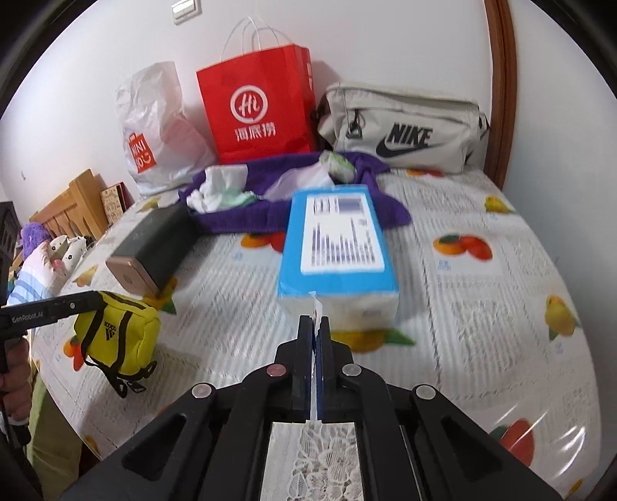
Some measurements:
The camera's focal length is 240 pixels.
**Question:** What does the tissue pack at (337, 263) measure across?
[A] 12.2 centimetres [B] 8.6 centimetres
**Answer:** [B]

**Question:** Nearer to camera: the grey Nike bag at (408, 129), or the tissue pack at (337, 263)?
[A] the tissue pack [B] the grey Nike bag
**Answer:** [A]

